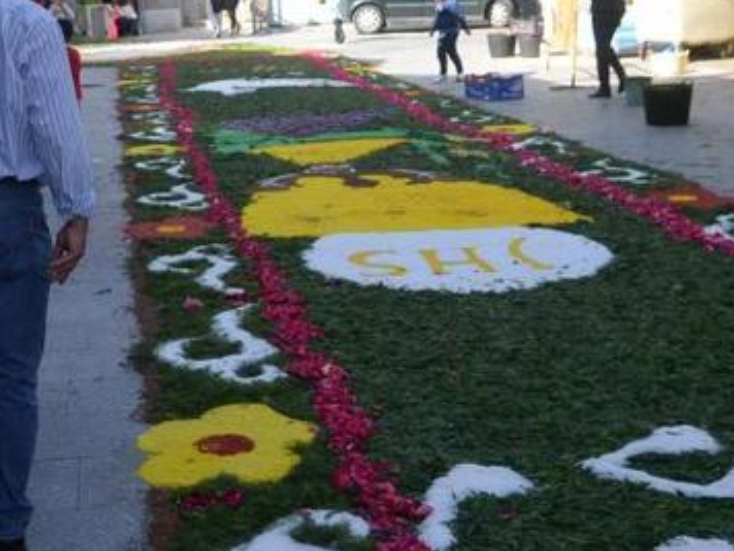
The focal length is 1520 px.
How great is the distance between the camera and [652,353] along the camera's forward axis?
604 centimetres

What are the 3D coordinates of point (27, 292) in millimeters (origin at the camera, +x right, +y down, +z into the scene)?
(-915, 45, 4045)

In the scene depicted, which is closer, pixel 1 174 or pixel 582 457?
pixel 1 174

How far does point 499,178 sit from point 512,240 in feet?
7.39

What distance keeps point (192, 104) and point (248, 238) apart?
27.4 feet

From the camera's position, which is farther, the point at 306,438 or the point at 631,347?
the point at 631,347

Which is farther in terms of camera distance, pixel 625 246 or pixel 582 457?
pixel 625 246

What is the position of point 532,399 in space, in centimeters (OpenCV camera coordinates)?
(59, 44, 549)

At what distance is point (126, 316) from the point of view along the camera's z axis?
7.00 metres

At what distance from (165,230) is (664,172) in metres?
3.71

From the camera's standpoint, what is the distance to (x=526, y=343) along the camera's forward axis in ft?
20.5

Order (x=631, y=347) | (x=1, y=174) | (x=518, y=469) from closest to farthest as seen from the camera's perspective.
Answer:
1. (x=1, y=174)
2. (x=518, y=469)
3. (x=631, y=347)

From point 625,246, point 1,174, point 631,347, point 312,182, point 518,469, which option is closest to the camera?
point 1,174

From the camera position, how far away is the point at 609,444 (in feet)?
16.3

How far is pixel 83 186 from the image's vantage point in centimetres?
398

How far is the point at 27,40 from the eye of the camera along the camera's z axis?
155 inches

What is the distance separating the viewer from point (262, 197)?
10115 mm

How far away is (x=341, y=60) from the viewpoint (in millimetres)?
23010

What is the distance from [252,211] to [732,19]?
498 inches

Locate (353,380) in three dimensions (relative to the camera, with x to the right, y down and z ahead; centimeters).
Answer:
(-5, 40, 575)

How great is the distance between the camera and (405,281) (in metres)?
7.49

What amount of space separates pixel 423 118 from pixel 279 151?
2538mm

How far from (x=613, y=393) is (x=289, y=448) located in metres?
1.27
